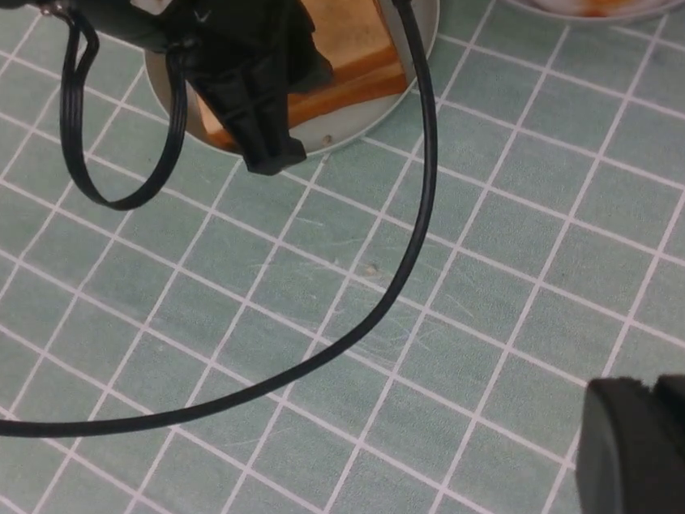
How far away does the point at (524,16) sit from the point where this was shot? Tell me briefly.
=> Close to 45cm.
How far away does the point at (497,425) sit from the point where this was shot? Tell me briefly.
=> Close to 38cm.
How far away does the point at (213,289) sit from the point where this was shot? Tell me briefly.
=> Close to 43cm.
